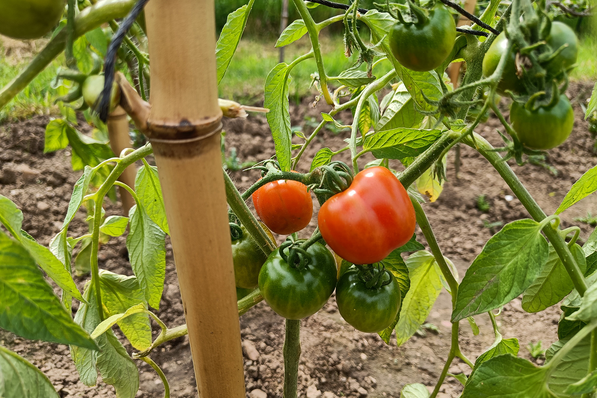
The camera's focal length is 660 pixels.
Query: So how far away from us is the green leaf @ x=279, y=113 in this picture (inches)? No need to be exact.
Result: 20 inches
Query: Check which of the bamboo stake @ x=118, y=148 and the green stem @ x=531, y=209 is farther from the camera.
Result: the bamboo stake
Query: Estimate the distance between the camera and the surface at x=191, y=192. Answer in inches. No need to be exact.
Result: 14 inches
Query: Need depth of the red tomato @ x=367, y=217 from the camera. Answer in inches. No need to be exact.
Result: 16 inches
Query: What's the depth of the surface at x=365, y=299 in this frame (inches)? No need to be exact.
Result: 17 inches
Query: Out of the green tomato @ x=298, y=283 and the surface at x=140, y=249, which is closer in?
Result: the green tomato @ x=298, y=283
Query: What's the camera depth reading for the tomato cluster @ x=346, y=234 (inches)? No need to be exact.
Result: 16 inches
